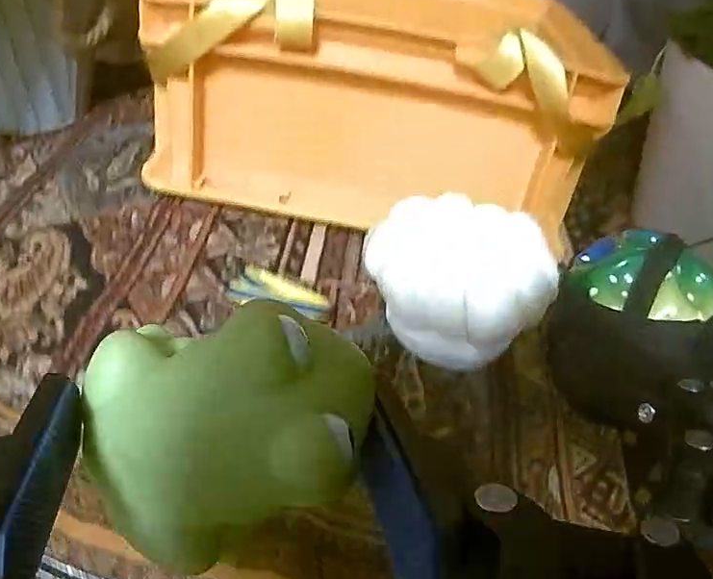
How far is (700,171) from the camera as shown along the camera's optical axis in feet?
1.280

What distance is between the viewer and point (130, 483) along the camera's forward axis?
0.098 metres

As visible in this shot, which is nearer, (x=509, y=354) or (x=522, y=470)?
(x=522, y=470)

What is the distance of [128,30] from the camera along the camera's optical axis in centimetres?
52.0

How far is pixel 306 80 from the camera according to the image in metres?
0.328

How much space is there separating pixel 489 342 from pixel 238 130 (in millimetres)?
200

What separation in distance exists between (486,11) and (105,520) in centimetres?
44.7

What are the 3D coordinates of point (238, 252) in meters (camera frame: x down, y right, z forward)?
(-0.023, -0.072, 0.356)

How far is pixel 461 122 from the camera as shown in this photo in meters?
0.337

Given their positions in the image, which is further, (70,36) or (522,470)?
(70,36)

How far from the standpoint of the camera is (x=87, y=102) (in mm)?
455

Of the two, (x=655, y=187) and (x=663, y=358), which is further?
(x=655, y=187)

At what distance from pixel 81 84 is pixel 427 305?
342 millimetres

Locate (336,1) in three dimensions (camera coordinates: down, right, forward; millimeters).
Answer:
(-234, -8, 444)

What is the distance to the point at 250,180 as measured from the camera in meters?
0.381

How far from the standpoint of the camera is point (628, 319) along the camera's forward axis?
0.499 feet

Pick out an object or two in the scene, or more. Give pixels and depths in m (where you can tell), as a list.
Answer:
- white cushion (462,279): 0.290 m
- crate (366,120): 0.344 m
- frog (221,438): 0.095 m
- striped band (279,289)

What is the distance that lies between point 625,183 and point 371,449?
503 mm
